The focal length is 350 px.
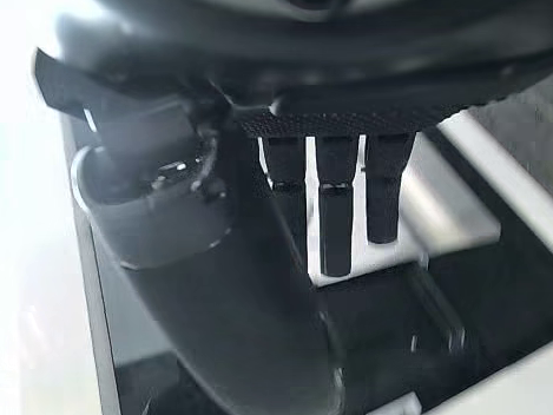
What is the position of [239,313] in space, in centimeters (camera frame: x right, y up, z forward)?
(-0.8, -2.4, 8.1)

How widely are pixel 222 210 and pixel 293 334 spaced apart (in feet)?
0.136

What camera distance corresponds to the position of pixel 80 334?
0.721ft

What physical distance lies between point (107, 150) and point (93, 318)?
20.4 cm

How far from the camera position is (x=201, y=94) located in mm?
61

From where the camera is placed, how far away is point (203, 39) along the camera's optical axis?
5.1 cm

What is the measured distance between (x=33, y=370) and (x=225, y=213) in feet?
0.684

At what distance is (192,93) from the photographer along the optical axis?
0.199ft

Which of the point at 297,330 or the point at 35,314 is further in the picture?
the point at 35,314

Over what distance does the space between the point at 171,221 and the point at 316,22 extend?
0.041 metres

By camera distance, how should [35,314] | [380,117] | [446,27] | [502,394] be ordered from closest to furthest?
[446,27] < [380,117] < [35,314] < [502,394]

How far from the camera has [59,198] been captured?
281 mm

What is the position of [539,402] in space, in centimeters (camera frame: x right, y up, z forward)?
(23.5, -17.4, 30.0)

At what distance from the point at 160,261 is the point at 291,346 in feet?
0.143

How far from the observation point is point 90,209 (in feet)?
0.214

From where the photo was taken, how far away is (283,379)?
0.313 ft

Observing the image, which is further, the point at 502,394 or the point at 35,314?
the point at 502,394

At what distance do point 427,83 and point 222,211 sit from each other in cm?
4.2

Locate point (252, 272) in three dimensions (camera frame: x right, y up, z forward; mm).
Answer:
(-5, -15, 78)

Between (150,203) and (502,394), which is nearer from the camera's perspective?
(150,203)

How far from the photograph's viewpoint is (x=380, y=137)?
0.378 ft

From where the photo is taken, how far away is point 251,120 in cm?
6.9

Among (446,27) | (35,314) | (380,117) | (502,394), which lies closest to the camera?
(446,27)
